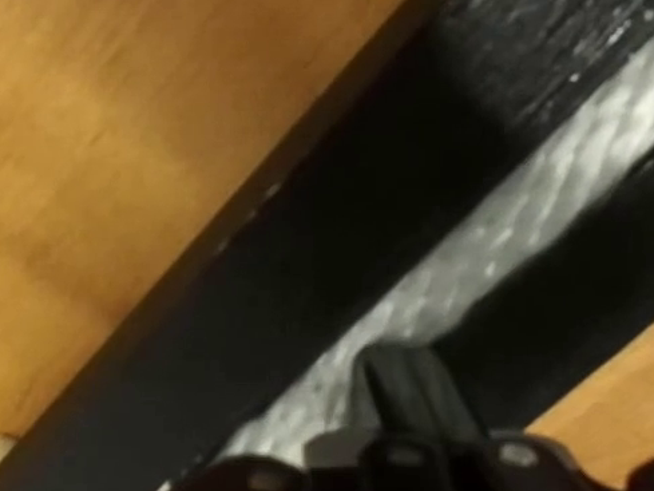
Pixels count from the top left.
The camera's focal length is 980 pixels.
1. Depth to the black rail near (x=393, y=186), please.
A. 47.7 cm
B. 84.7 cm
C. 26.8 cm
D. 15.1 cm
D. 15.1 cm
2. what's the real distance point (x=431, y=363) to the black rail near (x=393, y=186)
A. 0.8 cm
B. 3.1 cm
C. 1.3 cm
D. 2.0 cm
B. 3.1 cm
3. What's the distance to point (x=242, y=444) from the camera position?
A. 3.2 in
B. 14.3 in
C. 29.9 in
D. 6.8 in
D. 6.8 in
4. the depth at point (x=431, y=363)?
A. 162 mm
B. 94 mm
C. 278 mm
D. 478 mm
A. 162 mm
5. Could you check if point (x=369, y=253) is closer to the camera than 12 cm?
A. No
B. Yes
A. No
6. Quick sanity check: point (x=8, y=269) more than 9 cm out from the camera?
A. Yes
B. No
A. Yes
